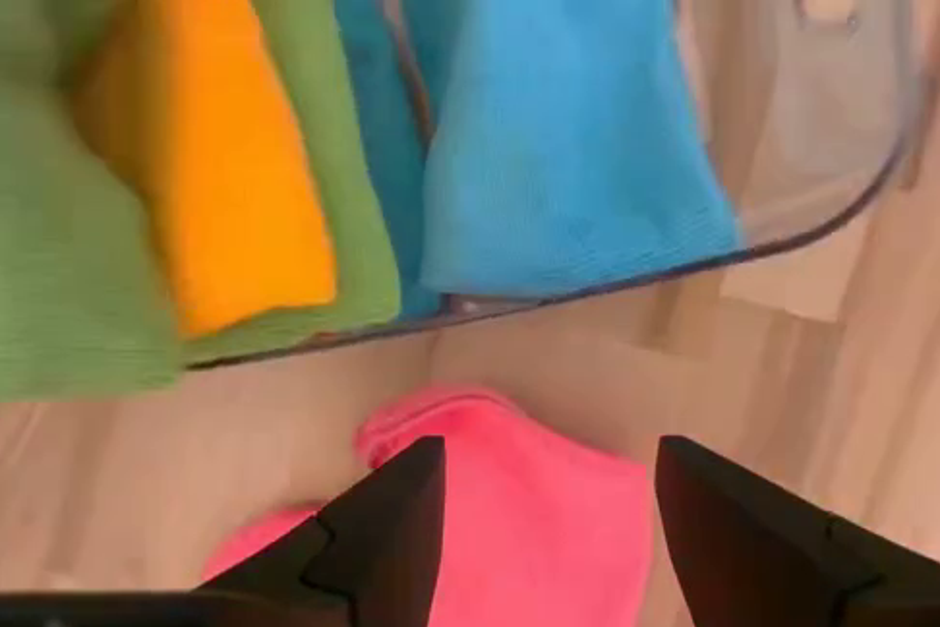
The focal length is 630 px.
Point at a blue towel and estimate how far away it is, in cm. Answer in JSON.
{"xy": [577, 204], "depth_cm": 18.2}
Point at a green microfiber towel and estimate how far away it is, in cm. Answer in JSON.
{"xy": [28, 298], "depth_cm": 12.4}
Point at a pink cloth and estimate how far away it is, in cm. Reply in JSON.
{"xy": [548, 531], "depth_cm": 19.8}
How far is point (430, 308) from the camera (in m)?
0.224
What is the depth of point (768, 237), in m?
0.223
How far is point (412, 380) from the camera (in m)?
0.241
